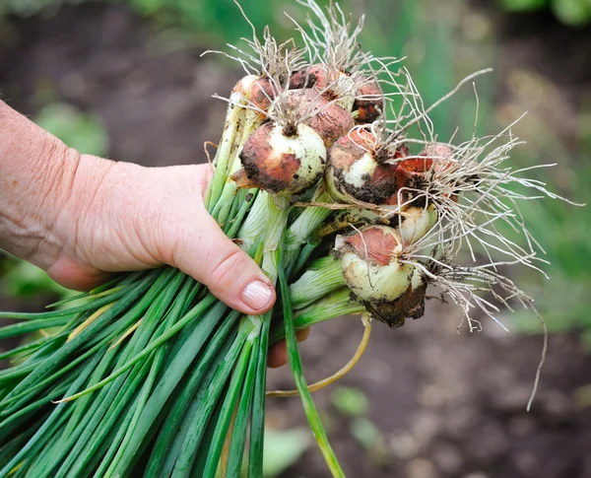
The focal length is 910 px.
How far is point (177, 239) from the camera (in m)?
0.45
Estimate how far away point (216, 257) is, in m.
0.45
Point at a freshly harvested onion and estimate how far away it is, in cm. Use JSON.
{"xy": [282, 159], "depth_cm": 40.4}
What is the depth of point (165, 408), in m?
0.45
